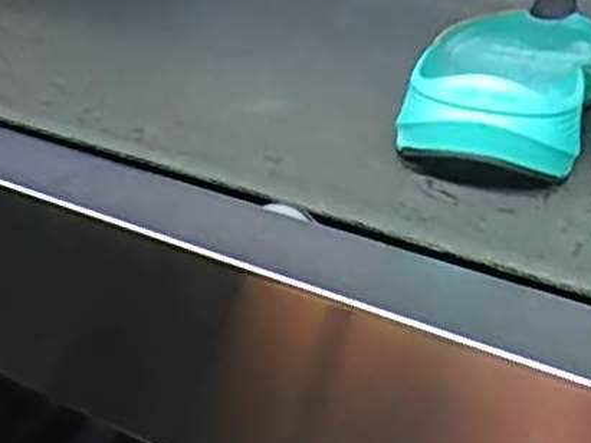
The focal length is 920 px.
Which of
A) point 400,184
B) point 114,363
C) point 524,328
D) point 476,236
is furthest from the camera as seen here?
point 114,363

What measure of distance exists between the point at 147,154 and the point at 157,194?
0.048 meters

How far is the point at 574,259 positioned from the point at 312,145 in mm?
132

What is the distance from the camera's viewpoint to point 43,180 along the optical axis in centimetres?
34.7

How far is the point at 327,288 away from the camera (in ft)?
0.937

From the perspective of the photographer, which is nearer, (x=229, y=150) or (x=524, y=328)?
(x=524, y=328)

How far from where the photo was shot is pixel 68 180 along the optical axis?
345mm

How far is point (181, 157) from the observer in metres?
0.388

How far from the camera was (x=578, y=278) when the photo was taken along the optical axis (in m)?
0.311

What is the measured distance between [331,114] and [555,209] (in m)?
0.130

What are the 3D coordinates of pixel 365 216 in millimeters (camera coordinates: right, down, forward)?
(26, -2, 344)

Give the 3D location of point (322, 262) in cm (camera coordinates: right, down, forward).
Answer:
(0.9, 1.4, 30.4)

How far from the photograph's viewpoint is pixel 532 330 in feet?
0.887

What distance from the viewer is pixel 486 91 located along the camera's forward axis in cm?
35.2

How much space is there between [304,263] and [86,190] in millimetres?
92

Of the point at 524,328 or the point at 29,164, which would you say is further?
the point at 29,164

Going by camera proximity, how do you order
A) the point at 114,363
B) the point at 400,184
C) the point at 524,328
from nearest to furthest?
the point at 524,328 < the point at 400,184 < the point at 114,363

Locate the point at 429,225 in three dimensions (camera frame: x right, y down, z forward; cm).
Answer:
(4.9, 0.1, 34.1)

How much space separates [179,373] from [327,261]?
1.571 feet

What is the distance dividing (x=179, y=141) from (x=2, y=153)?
0.075 m

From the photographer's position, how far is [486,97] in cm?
35.2

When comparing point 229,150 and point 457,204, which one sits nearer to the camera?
point 457,204

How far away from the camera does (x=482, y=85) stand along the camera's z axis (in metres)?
0.354
